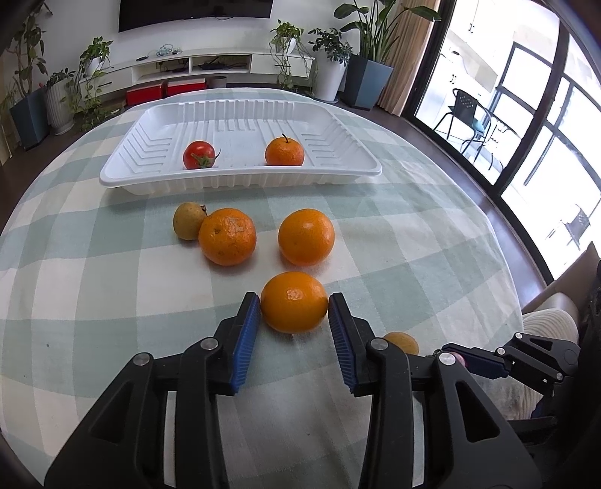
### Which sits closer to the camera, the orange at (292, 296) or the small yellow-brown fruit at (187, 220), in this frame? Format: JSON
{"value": "orange"}

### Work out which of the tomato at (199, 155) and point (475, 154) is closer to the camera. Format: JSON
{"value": "tomato at (199, 155)"}

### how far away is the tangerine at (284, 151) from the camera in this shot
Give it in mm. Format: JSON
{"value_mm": 233}

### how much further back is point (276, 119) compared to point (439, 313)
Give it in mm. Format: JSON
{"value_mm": 184}

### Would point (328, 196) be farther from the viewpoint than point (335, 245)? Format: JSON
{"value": true}

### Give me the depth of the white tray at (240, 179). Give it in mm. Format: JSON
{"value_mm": 213}

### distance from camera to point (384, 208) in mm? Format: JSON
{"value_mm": 246}

